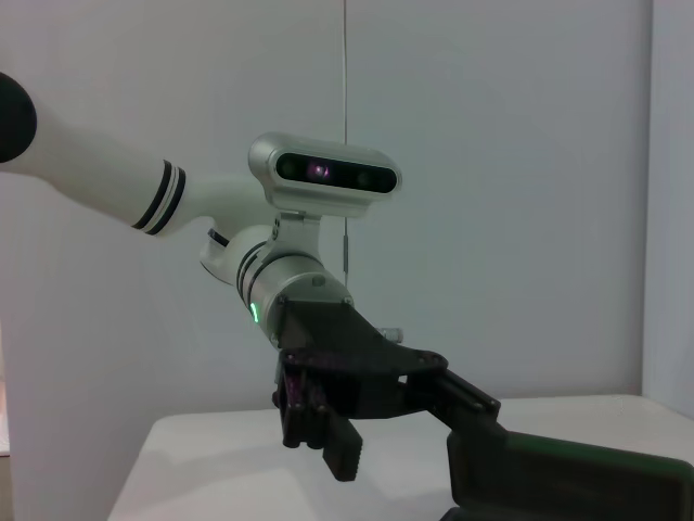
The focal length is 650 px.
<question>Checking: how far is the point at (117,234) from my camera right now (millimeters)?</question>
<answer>709 mm</answer>
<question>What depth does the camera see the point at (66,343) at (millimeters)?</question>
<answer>721 mm</answer>
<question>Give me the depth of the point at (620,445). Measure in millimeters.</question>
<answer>669 mm</answer>
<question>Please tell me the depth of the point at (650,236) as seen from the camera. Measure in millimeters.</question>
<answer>795 mm</answer>
